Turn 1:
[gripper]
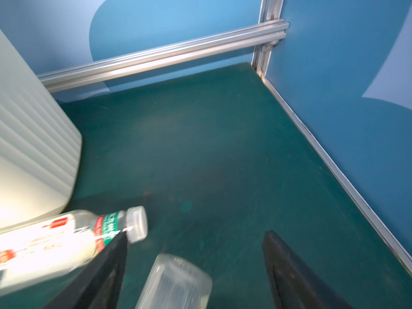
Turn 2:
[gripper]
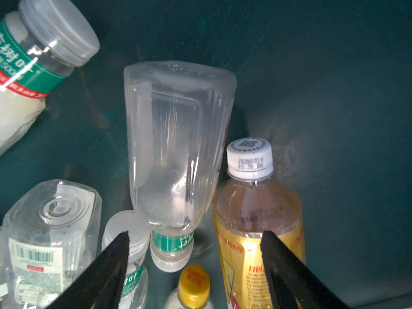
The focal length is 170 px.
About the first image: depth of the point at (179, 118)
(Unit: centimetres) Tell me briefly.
Roughly 36.5 cm from the viewpoint.
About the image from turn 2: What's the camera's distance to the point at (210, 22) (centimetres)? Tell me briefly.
Its depth is about 12.2 cm.
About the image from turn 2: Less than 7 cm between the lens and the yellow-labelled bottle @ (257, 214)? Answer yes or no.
No.
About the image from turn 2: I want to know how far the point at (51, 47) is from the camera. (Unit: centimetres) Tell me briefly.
Estimated at 9.2 cm.
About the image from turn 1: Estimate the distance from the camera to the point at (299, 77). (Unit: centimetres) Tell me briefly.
About 36.7 cm.
